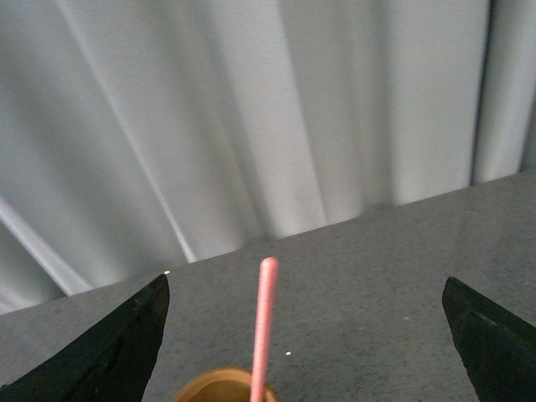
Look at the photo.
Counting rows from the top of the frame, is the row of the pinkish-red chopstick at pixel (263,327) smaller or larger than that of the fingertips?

The row number is larger for the pinkish-red chopstick at pixel (263,327).

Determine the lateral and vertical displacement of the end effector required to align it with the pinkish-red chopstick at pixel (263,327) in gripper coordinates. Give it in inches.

Shift 0.4 in to the left and 2.8 in down.

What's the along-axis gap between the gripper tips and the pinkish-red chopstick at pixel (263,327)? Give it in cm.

The pinkish-red chopstick at pixel (263,327): 4.2 cm.

